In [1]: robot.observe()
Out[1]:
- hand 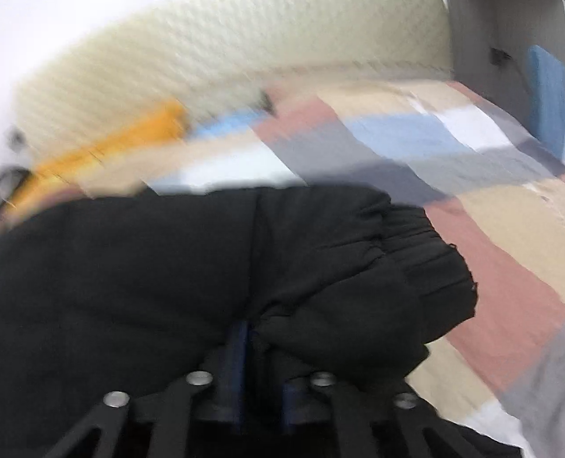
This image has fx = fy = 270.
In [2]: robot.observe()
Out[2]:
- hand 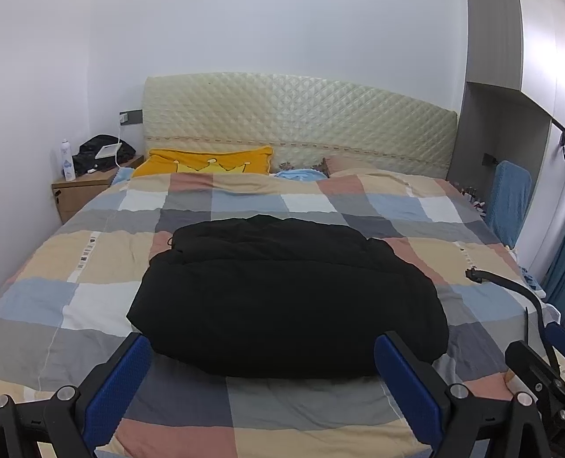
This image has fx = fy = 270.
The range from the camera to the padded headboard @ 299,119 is 52 inches.
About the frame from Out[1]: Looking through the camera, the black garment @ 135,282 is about 3 inches away.
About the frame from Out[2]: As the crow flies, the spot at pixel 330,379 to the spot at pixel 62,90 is 70 inches.
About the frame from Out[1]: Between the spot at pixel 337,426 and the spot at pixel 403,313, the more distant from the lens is the spot at pixel 403,313.
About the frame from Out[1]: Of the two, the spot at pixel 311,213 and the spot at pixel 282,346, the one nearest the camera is the spot at pixel 282,346.
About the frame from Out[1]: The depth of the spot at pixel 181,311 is 3 inches.
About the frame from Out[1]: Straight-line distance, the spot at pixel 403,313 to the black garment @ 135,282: 3 inches.
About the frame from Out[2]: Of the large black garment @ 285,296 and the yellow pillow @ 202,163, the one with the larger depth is the yellow pillow.
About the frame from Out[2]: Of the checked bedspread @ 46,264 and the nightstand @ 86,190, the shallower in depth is the checked bedspread.
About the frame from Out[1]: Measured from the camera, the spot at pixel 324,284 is 3 inches away.
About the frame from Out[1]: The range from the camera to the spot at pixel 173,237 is 3 inches.
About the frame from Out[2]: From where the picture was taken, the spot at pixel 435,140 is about 53 inches away.
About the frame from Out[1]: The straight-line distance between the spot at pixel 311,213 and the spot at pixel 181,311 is 2 inches.
